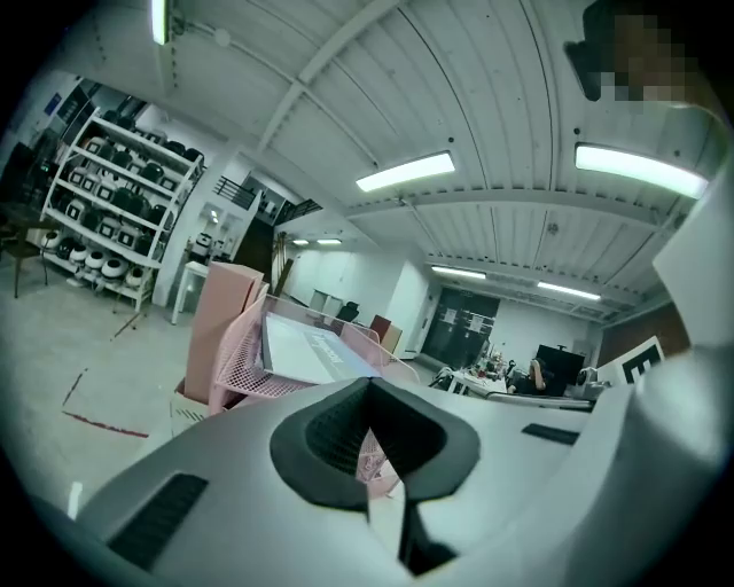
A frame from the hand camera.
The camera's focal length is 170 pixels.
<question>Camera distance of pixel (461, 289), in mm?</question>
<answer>4826mm</answer>
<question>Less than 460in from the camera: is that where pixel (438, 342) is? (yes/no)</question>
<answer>yes</answer>
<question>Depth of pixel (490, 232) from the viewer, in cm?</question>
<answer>232.2cm</answer>
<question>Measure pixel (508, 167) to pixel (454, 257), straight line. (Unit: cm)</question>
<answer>251.6cm</answer>
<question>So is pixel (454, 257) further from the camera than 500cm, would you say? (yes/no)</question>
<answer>no</answer>
